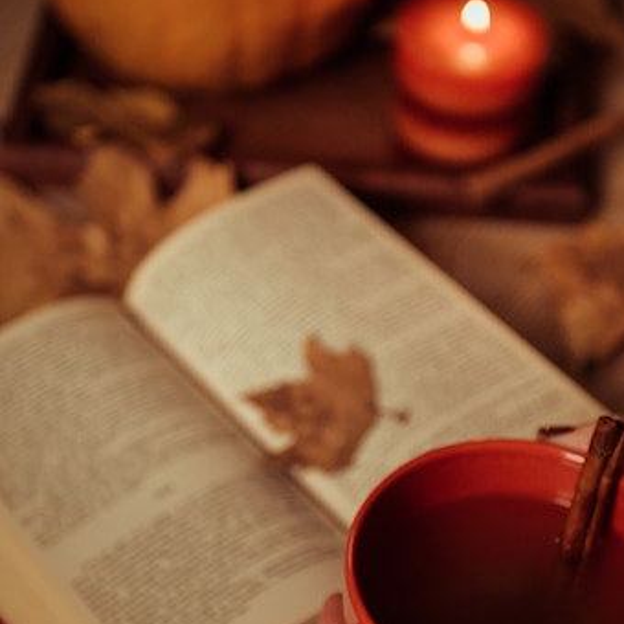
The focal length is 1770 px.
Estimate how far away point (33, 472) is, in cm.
67.9
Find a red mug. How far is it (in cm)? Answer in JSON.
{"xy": [514, 590], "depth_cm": 55.9}
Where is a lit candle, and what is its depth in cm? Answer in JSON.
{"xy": [467, 72], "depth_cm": 84.7}
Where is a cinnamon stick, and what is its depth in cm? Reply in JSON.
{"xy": [595, 490], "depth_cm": 53.6}
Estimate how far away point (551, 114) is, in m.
0.910
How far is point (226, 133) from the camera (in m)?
0.891
